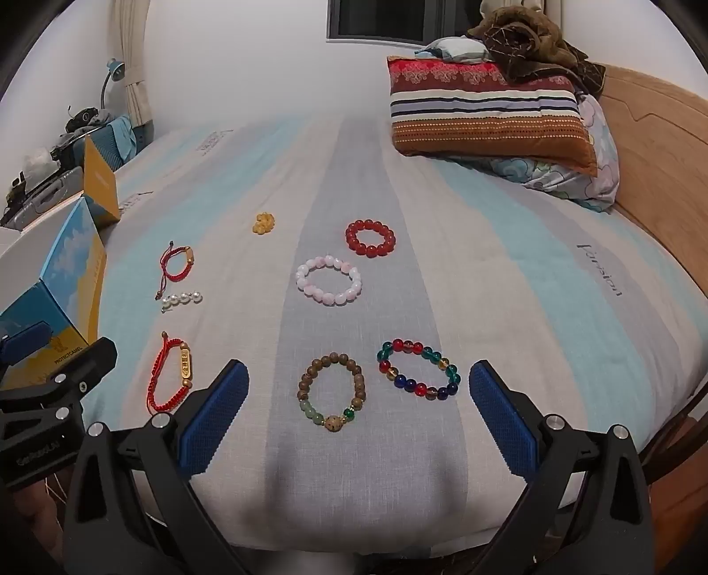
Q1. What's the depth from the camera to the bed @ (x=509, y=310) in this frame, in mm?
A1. 274

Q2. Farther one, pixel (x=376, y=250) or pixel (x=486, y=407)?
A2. pixel (x=376, y=250)

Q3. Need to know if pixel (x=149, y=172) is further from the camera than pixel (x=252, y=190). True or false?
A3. True.

